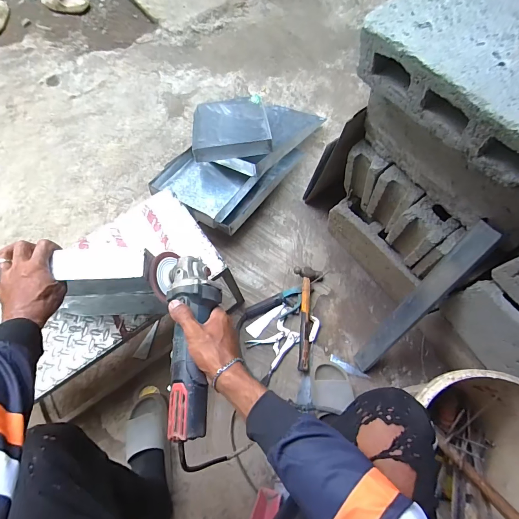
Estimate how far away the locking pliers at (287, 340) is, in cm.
97.2
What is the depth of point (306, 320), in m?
0.914
